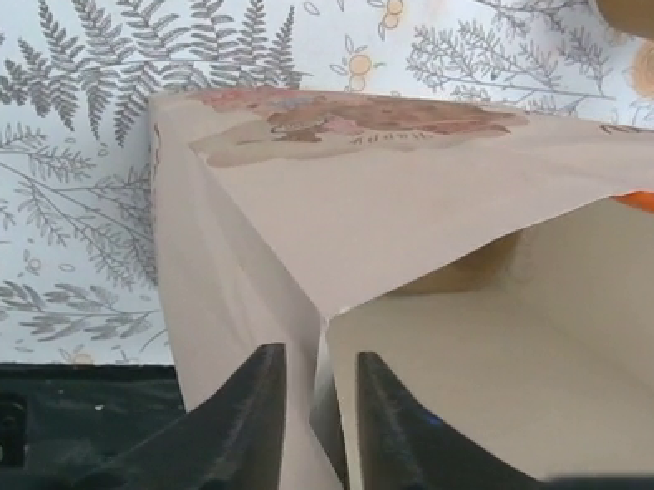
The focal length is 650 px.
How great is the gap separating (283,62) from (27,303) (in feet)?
0.641

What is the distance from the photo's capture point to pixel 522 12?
39.4 centimetres

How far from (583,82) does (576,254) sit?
0.161m

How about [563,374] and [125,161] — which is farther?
[125,161]

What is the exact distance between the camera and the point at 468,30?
1.273 ft

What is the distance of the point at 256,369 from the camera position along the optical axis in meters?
0.123

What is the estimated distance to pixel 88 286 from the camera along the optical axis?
37.0 cm

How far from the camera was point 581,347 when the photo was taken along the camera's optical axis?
31.8 centimetres

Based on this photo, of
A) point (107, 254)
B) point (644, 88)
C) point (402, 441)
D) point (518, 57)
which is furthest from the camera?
point (644, 88)

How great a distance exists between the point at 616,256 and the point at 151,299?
9.97 inches

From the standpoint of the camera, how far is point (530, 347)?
0.323 metres

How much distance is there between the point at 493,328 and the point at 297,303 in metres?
0.229

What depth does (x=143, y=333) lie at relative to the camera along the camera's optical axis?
391mm

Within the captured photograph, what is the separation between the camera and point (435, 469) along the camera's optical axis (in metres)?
0.077

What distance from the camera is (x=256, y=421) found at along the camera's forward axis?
0.320ft

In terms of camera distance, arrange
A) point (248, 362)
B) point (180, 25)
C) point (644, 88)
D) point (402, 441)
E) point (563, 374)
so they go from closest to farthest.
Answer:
point (402, 441), point (248, 362), point (563, 374), point (180, 25), point (644, 88)

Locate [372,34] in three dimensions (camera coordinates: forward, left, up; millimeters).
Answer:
(370, -25, 117)

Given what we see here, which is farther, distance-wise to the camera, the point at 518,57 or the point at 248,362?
the point at 518,57

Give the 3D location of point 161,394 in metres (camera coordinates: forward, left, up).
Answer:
(0.410, 0.106, -0.096)

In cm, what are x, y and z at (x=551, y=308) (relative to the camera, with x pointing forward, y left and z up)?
(33.6, -11.7, -3.3)

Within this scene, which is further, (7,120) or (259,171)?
(7,120)

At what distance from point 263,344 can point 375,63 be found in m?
0.258

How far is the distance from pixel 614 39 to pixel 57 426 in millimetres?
427
